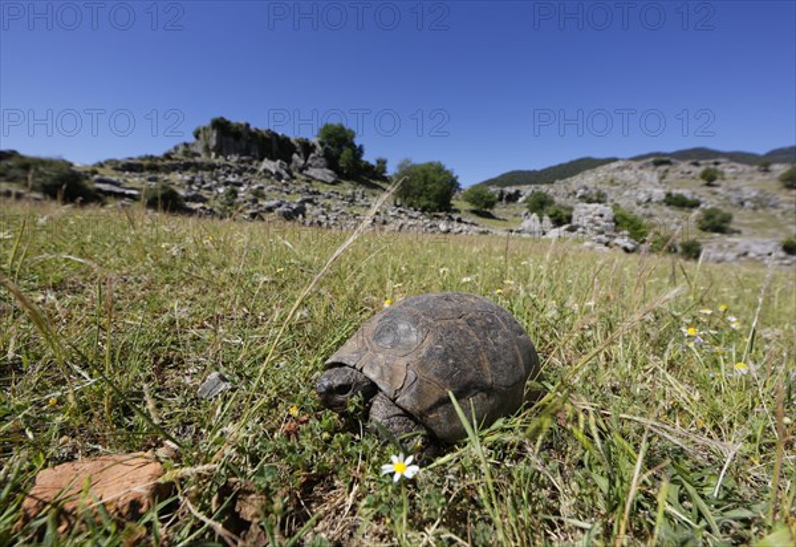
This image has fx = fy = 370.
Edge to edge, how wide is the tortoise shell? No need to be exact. about 12 centimetres
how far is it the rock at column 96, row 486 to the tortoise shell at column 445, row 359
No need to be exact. about 28 centimetres
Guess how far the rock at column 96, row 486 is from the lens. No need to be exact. about 28 centimetres
